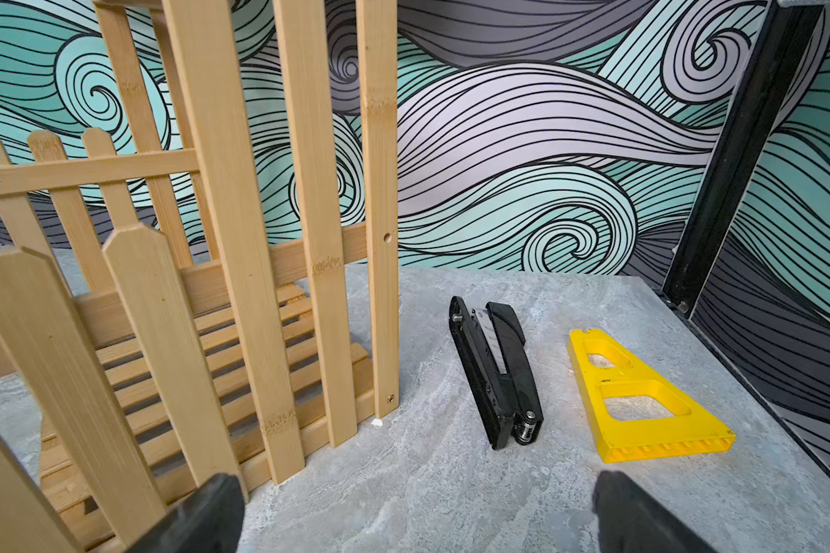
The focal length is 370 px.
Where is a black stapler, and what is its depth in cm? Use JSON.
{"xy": [486, 332], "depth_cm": 33.8}
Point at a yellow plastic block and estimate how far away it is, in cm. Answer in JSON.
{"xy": [693, 432], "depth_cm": 25.5}
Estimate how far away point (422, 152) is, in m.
0.463
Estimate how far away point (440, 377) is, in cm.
31.3
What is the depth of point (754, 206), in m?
0.404
